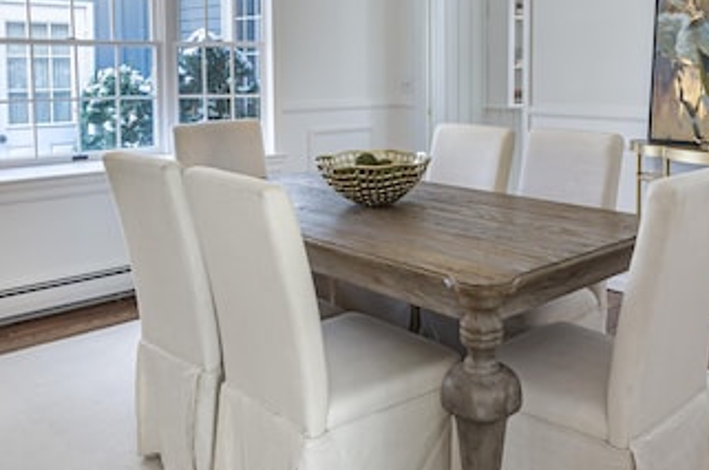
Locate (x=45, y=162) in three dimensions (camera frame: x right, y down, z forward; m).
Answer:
(-1.71, -0.42, 4.57)

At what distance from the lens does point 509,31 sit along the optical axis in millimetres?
5562

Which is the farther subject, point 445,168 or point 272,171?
point 272,171

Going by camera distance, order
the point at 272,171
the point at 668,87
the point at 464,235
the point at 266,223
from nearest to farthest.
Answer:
the point at 266,223, the point at 464,235, the point at 668,87, the point at 272,171

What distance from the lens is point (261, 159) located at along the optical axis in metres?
3.98

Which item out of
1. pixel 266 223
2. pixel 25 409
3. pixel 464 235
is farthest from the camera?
pixel 25 409

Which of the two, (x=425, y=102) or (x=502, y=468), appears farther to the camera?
(x=425, y=102)

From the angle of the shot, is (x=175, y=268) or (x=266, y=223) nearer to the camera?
(x=266, y=223)

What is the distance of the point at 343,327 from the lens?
2.44 meters

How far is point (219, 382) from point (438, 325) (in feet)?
2.97

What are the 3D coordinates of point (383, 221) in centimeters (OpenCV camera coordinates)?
(10, -5, 252)

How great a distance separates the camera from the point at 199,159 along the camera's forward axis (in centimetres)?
373

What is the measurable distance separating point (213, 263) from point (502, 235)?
817 mm

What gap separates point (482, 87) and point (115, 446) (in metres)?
3.83

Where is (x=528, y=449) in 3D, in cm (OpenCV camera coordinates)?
(45, 54, 202)

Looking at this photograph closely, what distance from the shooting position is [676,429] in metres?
1.95

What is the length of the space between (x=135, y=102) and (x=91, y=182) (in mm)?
671

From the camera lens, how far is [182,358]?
2.46 m

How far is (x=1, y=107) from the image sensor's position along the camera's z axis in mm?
4383

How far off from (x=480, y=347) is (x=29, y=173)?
3.26 m

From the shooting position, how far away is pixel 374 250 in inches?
84.6

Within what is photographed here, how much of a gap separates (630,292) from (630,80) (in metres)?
2.74

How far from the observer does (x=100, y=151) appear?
186 inches
